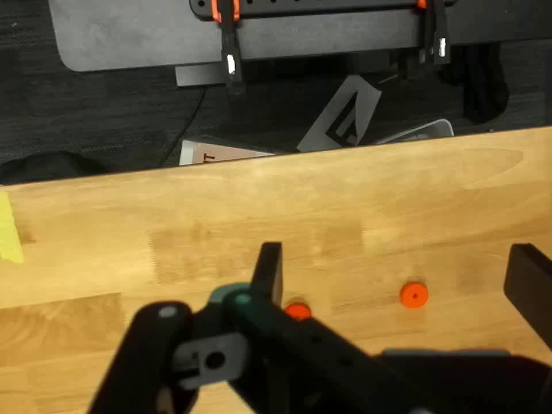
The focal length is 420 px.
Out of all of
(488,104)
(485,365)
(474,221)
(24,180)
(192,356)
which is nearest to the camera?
(485,365)

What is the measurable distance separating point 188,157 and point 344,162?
1.934 feet

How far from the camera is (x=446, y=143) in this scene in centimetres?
53.2

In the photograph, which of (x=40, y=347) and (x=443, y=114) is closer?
(x=40, y=347)

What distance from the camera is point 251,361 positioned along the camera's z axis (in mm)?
116

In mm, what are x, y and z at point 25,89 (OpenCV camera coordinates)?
(-699, -330, 1256)

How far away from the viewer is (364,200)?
1.780 ft

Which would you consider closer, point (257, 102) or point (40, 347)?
point (40, 347)

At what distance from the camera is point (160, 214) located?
1.772 feet

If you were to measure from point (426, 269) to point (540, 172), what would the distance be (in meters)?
0.20

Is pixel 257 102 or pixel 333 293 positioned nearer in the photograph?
pixel 333 293

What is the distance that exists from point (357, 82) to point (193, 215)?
875 millimetres

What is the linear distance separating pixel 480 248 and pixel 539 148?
6.06 inches

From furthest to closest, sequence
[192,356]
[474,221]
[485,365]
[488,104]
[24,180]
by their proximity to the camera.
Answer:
[488,104] > [24,180] > [474,221] > [192,356] > [485,365]

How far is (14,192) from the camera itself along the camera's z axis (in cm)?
53.2

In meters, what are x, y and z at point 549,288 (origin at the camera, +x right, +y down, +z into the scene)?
(0.084, 0.025, 0.123)

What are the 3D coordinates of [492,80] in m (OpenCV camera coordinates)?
(0.656, -0.384, 1.229)

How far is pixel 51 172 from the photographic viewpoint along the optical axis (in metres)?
1.03

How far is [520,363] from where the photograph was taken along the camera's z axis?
0.09 meters

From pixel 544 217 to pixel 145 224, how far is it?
1.742ft

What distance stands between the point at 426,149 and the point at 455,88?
0.88m

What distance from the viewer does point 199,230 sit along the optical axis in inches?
21.46

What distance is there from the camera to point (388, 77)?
4.144ft
